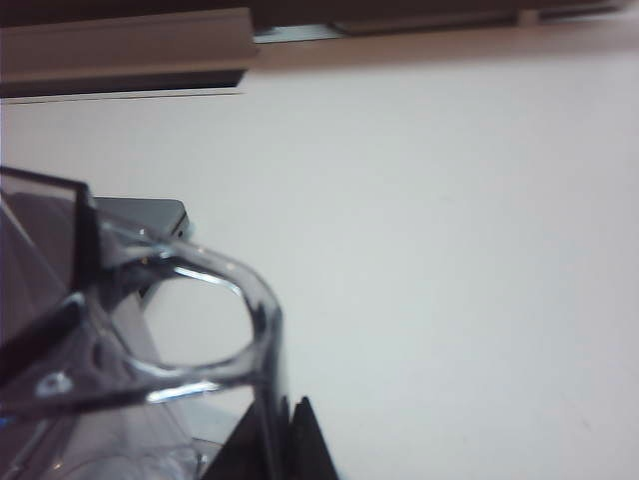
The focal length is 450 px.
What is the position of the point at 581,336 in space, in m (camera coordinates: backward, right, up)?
(-0.211, 0.118, -0.045)

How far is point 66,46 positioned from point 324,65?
1.111 feet

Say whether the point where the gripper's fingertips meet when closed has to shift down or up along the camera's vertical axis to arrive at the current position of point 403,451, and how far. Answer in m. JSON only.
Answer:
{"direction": "down", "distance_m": 0.046}

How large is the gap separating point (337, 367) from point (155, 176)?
0.776 ft

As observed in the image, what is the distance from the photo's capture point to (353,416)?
192 mm

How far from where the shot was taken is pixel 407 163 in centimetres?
34.1

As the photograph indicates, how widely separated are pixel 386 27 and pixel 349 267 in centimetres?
41.8

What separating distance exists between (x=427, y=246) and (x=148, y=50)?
475 mm

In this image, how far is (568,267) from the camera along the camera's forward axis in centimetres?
24.5

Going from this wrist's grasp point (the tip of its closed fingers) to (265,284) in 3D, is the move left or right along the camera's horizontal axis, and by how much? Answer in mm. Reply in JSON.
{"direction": "left", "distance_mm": 24}

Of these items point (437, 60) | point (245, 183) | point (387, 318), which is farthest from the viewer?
point (437, 60)

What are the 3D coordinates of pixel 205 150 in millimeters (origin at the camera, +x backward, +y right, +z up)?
(-390, -103, 75)

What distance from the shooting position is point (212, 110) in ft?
1.492

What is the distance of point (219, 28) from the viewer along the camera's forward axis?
54.4 centimetres

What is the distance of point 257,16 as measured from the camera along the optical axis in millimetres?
562

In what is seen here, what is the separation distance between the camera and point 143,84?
0.533m

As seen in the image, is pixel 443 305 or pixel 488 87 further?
pixel 488 87

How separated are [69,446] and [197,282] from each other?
0.102m

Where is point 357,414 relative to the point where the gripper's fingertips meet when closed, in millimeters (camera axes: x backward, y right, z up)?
(-97, 23, -37)

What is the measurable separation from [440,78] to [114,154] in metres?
0.318

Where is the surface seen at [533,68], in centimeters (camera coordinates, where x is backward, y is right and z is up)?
(-45.1, 20.6, 16.8)

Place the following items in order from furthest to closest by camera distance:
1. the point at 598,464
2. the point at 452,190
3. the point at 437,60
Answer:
1. the point at 437,60
2. the point at 452,190
3. the point at 598,464

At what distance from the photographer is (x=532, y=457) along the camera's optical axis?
6.79 inches

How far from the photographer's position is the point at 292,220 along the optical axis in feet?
0.990

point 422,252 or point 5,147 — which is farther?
point 5,147

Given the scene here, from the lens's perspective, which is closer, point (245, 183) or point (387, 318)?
point (387, 318)

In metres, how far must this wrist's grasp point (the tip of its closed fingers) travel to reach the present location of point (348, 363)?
0.120
